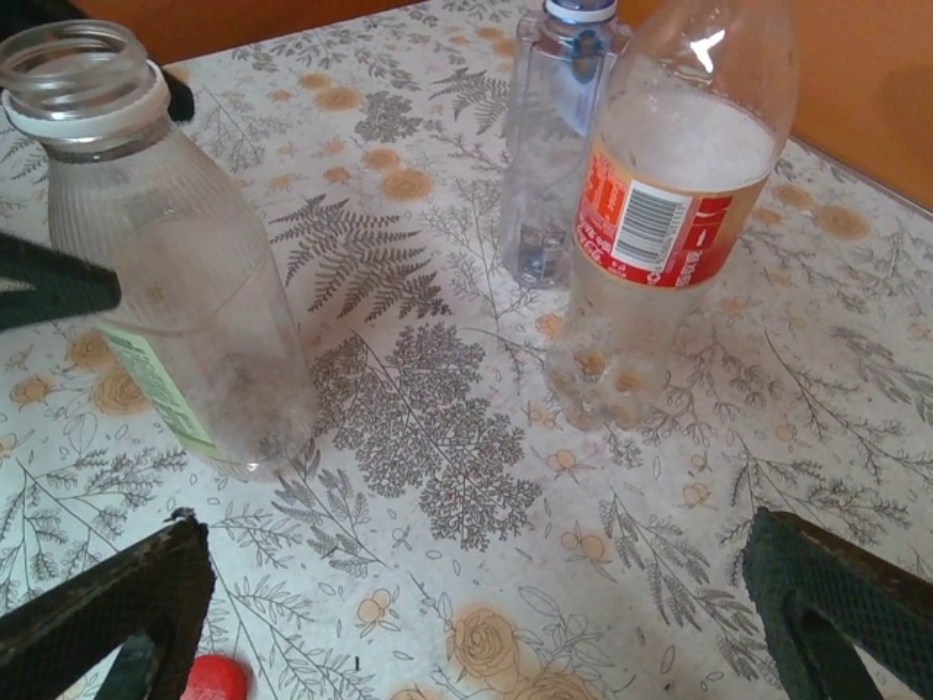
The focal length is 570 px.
Turn the picture a full 360 degrees. Is the yellow-green label located at (164, 390) now to the right or left of the bluish bottle located at (554, 146)?
A: left
B: right
A
If you moved straight from the lens to each object at the same pace, which trip, to the bluish bottle located at (554, 146) or the red-and-white labelled bottle located at (671, 204), would be slower?
A: the red-and-white labelled bottle
B: the bluish bottle
B
Which of the bluish bottle located at (554, 146) or the red-and-white labelled bottle located at (671, 204) could a straight wire from the camera reach using the shorter length?
A: the bluish bottle
B: the red-and-white labelled bottle
B
Passing an item from the spot of the yellow-green label located at (164, 390) to the spot of the red-and-white labelled bottle located at (671, 204), which image direction does it move: right or left?
A: left
B: right
B
Measuring x from the photo's centre, increasing to the left, is the red-and-white labelled bottle located at (671, 204)'s horizontal error negative or positive?
A: negative
B: positive
A
Counting pixel rows from the top of the image, which of the yellow-green label located at (164, 390) or the red-and-white labelled bottle located at (671, 204) has the higher row index?
A: the yellow-green label
B: the red-and-white labelled bottle
A
